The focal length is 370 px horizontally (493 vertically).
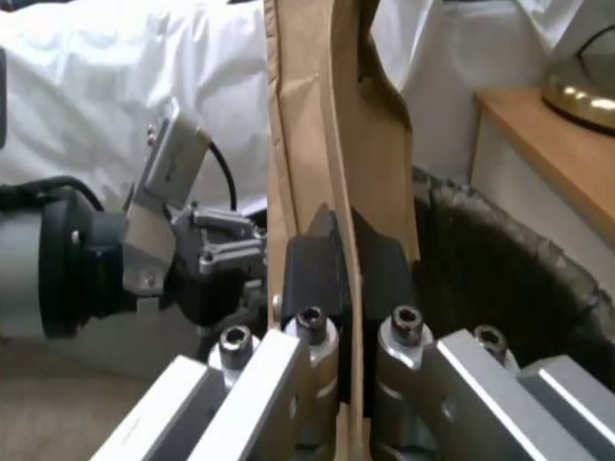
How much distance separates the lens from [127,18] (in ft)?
1.838

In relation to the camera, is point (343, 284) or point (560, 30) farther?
point (560, 30)

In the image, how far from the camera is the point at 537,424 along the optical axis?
0.064 metres

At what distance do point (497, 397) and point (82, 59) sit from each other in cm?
65.3

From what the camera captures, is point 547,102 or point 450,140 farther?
point 450,140

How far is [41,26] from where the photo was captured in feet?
1.866

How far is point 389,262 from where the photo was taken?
0.379 ft

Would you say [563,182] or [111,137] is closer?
[563,182]

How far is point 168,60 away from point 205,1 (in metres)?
0.099

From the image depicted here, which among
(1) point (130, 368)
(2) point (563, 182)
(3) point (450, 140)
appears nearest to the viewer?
(2) point (563, 182)

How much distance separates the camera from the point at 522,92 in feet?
1.781

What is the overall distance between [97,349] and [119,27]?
508mm

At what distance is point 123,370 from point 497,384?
87.7 cm

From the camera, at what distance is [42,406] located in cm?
75.8

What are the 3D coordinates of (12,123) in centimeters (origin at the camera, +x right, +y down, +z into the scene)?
(-47.3, -12.9, 58.0)

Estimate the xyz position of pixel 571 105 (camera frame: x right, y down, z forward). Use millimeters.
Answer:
(320, -113, 445)

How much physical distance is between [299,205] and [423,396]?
0.088m

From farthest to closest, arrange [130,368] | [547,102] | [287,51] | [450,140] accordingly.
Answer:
1. [130,368]
2. [450,140]
3. [547,102]
4. [287,51]

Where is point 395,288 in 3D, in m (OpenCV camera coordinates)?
(0.025, 0.013, 0.106)

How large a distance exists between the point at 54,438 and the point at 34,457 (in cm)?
3.7

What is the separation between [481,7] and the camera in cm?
54.1

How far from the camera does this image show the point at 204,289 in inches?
11.16

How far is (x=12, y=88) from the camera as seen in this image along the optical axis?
568 millimetres
